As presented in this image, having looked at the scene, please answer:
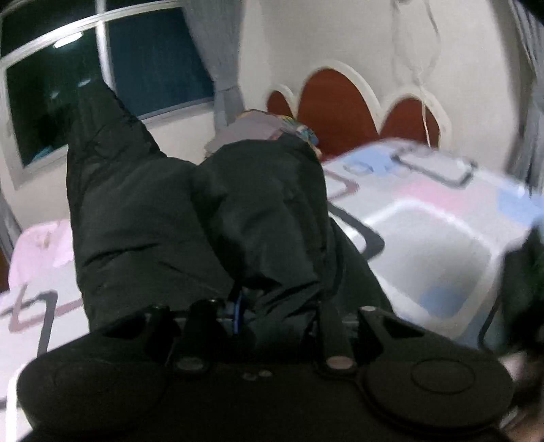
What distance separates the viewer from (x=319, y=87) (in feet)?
4.18

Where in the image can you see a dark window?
(153, 62)

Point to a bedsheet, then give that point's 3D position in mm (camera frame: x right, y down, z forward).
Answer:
[436,211], at (313, -39, 403)

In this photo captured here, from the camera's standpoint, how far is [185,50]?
1354 millimetres

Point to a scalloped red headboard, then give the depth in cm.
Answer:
(339, 105), 122.6 cm

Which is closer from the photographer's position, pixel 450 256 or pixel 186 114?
pixel 450 256

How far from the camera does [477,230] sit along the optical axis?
0.34 meters

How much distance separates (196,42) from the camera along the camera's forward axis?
51.64 inches

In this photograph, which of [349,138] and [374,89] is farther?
[349,138]

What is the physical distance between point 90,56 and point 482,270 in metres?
2.04

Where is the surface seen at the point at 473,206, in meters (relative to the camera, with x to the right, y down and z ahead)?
(0.424, -0.054, 0.401)

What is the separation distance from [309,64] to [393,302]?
155.0 cm

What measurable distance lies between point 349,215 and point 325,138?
1.13 metres

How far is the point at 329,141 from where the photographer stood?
1.40 metres

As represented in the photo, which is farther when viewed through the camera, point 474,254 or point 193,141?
point 193,141

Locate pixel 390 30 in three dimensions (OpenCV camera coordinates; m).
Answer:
(0.560, -0.941, 0.793)

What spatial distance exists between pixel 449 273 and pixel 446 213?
6.94 inches

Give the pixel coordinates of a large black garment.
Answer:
(190, 218)

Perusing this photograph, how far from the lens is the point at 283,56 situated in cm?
147.9

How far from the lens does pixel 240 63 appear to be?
1.55 metres

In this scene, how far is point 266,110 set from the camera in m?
1.80
